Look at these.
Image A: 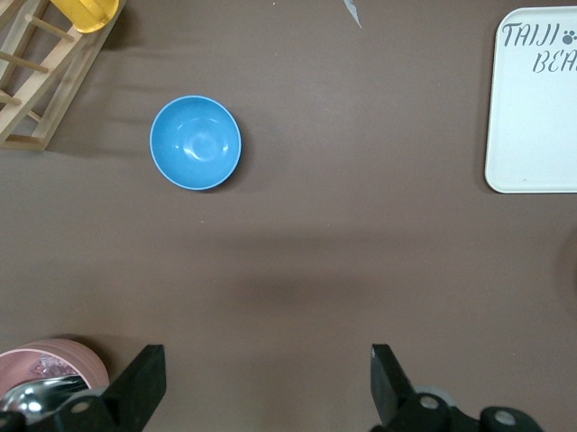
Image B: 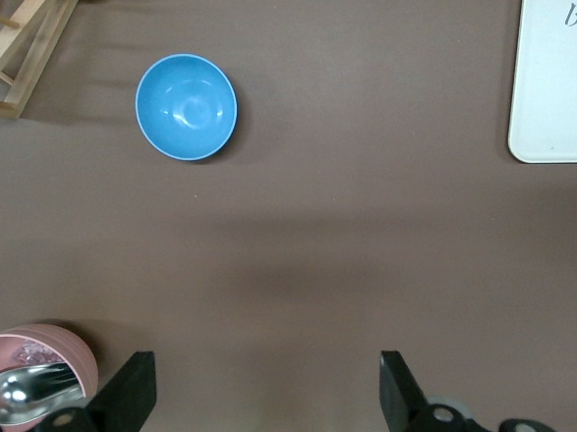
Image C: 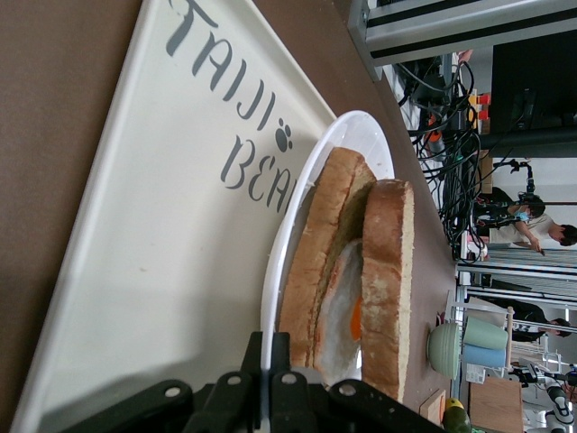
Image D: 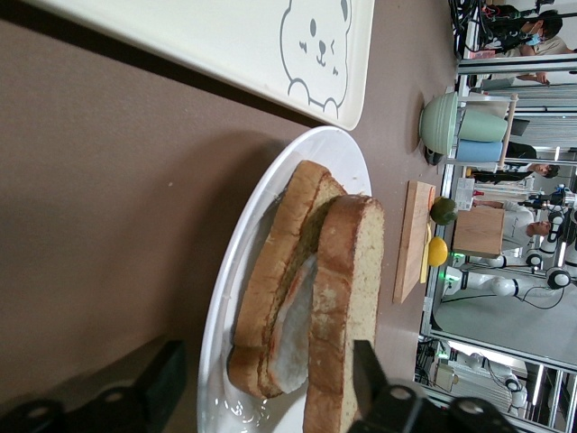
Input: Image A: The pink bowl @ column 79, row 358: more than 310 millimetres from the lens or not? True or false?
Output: True.
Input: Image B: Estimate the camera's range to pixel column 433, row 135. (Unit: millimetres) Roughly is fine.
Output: I'd estimate 530 millimetres.
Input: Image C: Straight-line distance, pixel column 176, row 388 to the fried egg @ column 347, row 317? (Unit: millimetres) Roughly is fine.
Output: 110 millimetres or so.
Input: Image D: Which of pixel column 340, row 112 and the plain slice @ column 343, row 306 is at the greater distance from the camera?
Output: The more distant is pixel column 340, row 112.
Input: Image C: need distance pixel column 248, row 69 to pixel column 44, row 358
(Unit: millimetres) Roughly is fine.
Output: 146 millimetres
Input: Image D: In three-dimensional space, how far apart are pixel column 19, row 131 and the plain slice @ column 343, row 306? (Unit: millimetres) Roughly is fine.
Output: Around 137 millimetres, point to point.
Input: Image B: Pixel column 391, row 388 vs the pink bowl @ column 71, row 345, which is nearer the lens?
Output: That's pixel column 391, row 388.
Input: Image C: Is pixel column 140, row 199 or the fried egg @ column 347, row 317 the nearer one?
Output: Should be pixel column 140, row 199.
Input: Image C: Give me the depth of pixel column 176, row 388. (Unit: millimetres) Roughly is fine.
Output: Pixel column 176, row 388 sits about 111 millimetres away.
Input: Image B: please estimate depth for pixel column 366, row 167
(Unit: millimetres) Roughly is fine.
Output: I'd say 545 millimetres.
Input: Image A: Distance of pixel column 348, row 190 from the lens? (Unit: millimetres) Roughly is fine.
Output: The camera is 553 millimetres from pixel column 348, row 190.
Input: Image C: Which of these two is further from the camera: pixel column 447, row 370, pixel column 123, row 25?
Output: Probably pixel column 447, row 370.
